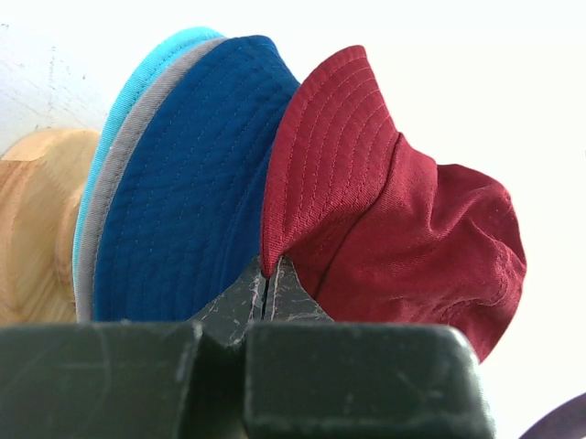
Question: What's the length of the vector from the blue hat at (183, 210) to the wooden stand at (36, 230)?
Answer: 10.8 centimetres.

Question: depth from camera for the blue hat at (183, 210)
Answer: 13.9 centimetres.

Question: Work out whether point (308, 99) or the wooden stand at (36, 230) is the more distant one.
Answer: The wooden stand at (36, 230).

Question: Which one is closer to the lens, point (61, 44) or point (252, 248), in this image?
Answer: Point (252, 248).

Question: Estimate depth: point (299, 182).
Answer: 12.7 centimetres.

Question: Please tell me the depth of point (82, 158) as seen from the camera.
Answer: 22.5 centimetres.

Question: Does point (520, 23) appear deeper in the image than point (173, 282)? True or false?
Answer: True.

